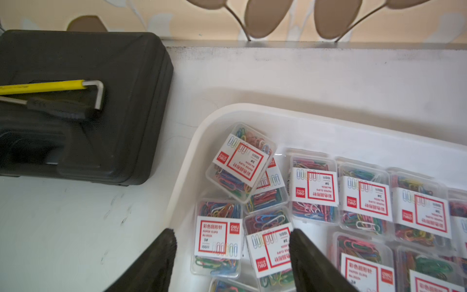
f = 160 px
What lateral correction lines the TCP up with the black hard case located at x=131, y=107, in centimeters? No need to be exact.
Close to 11 centimeters left.

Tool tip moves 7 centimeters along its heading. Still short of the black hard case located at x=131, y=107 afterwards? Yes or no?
Yes

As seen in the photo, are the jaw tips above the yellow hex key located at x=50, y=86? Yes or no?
No.

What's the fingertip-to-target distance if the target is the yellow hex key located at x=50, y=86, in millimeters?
roughly 250 millimeters

